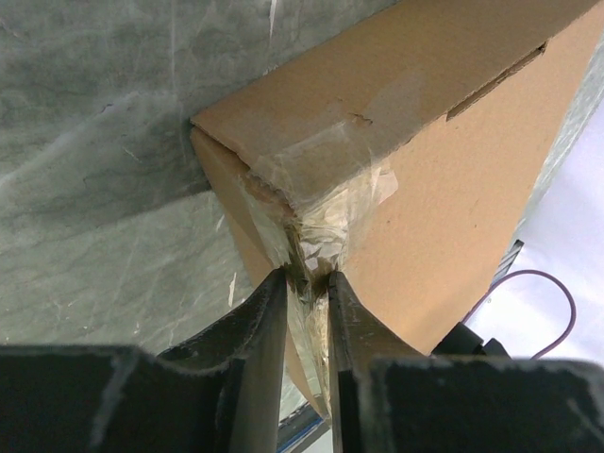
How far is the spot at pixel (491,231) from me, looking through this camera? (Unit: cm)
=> 23.9 centimetres
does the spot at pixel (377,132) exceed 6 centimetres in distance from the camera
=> Yes
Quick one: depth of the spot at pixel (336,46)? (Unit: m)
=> 0.156 metres
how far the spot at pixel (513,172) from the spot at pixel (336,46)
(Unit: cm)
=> 11.6 centimetres
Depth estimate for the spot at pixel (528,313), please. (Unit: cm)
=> 77.3 centimetres
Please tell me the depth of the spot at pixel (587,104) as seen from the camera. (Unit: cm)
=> 49.9 centimetres
